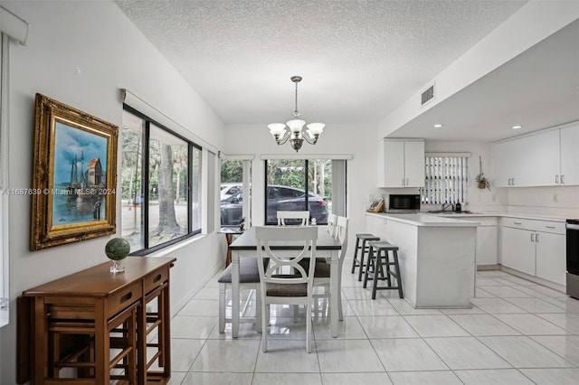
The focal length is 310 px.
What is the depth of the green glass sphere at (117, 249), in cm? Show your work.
Edge pixels: (104, 248), (130, 248)
Physical size ≈ 14.3 cm
Size in pixels = 130 - 104 = 26 px
Depth = focal length · physical size / size in pixels = 310 · 14.3 / 26 = 170.5 cm
